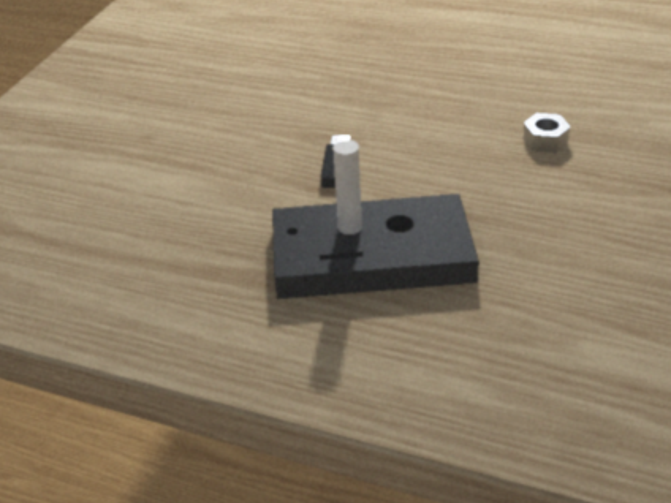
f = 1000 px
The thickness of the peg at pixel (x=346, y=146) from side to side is 1.4 cm.
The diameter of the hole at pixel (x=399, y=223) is 1.7 cm.
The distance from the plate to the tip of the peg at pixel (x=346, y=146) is 5.7 cm.
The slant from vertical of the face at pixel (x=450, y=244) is 90 deg.
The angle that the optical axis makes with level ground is 40 deg.
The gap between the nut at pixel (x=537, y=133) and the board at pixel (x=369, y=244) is 8.4 cm.
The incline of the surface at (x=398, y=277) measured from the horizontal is 90 deg.
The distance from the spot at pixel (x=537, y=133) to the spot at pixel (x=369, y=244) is 15.7 cm.
